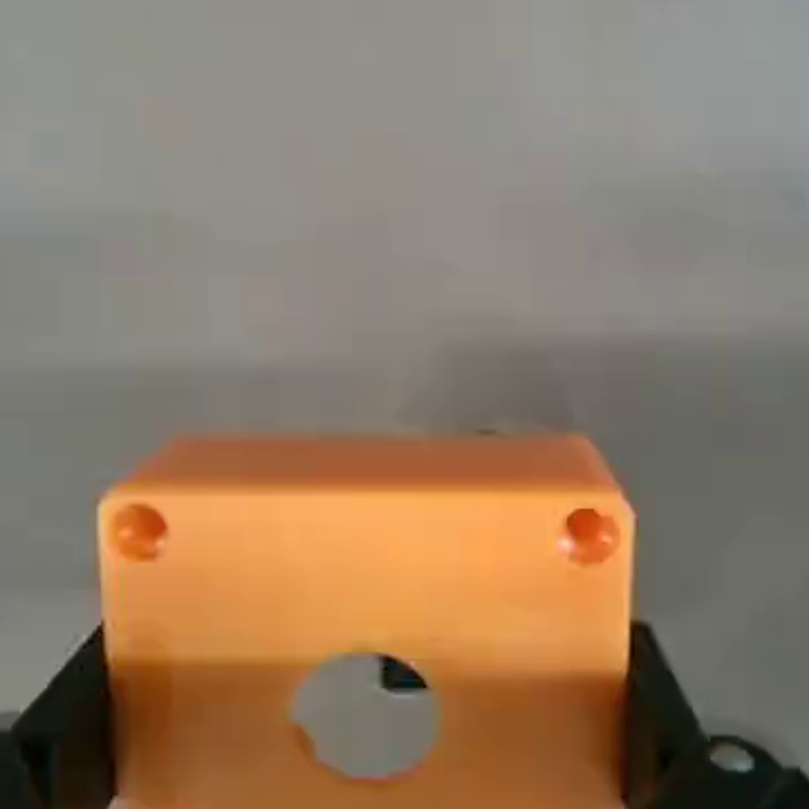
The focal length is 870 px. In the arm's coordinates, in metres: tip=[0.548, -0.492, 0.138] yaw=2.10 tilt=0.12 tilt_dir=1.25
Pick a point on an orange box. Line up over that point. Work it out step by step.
Orange box: at (261, 559)
Where the gripper would land: (377, 422)
Gap right in the picture ≈ -0.016 m
Gap up in the picture ≈ 0.029 m, after correcting for the viewing angle (in raw pixels, the point is below the landing spot)
Picture right, in the arm's axes = (cos(yaw), sin(yaw)) = (cos(2.10), sin(2.10)) = (-0.505, 0.863)
Picture up, in the arm's axes = (-sin(yaw), cos(yaw)) = (-0.863, -0.505)
Move = gap right × picture right + gap up × picture up = -0.016 × (-0.505, 0.863) + 0.029 × (-0.863, -0.505) = (-0.017, -0.028) m
Target = tip + move = (0.548, -0.492) + (-0.017, -0.028) = (0.531, -0.520) m
Length of the move = √((-0.017)² + (-0.028)²) = 0.033 m
Lined up to begin with (within 0.02 m)? 0.033 ≥ 0.02, so no
